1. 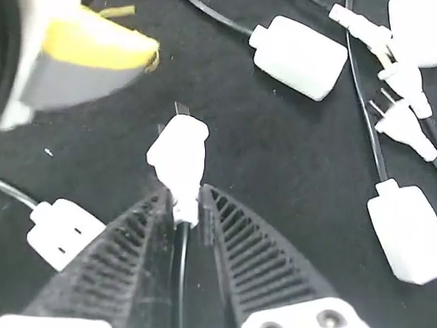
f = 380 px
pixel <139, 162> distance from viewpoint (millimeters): 217
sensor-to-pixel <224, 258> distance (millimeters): 98
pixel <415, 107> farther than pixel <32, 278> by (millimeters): 33
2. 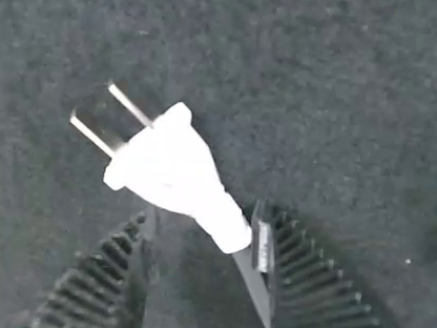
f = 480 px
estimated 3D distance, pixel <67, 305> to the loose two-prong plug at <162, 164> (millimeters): 36
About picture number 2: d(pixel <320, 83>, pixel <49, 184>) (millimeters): 75
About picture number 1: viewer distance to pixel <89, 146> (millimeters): 215
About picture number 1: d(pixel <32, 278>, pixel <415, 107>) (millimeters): 240
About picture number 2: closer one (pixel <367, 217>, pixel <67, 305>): pixel <67, 305>
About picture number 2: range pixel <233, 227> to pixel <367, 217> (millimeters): 32
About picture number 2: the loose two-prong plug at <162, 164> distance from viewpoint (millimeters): 110
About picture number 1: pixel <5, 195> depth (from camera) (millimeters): 205
